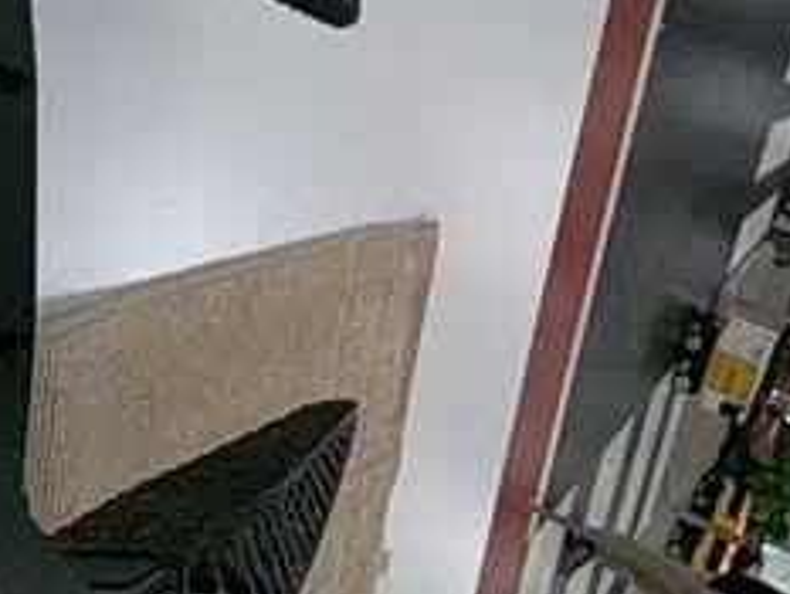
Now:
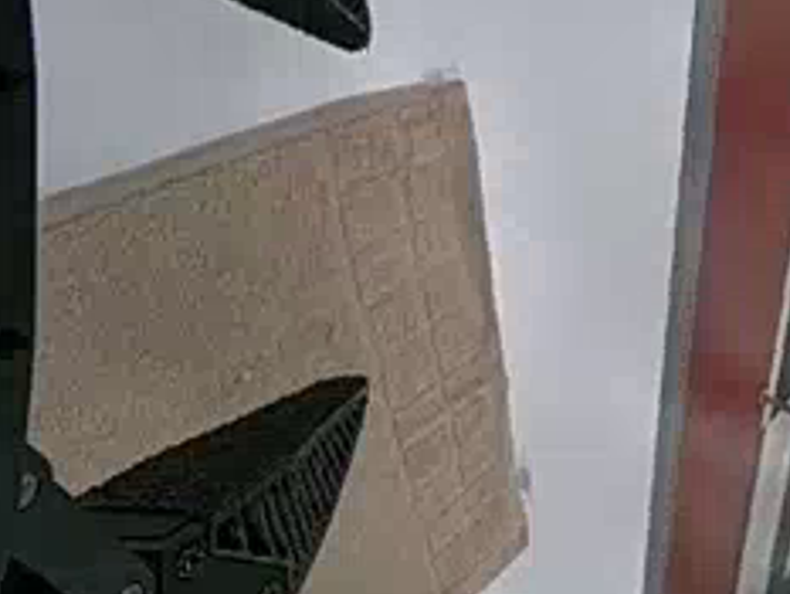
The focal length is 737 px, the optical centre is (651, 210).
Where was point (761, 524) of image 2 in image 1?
out of view
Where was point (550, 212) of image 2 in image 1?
[460, 314]
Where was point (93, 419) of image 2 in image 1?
[172, 454]
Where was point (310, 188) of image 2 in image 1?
[333, 289]
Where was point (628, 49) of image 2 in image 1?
[527, 195]
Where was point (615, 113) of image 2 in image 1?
[511, 241]
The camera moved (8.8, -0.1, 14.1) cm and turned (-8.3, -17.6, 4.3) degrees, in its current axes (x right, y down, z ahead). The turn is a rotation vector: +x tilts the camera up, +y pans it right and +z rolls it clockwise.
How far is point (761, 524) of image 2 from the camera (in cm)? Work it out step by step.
Match in image 1: out of view, so can't triangulate
Estimated depth ≈ 448.6 cm
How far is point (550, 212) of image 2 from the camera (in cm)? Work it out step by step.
Match in image 1: (460, 314)
Lens distortion: small
With the camera's turn undone = (460, 314) rotated by (8.3, 17.6, -4.3) degrees = (695, 209)
Disparity in x = 695 − 550 = 145 px
Pixels from centre = 695 − 651 = 44 px
Depth = (focal length × move right − pixels from centre × move ahead) ÷ disparity = (737 × 8.8 − 44 × 14.1) ÷ 145 = (6485.6 − 620.4) ÷ 145 = 5865.2 ÷ 145 = 40.4 cm
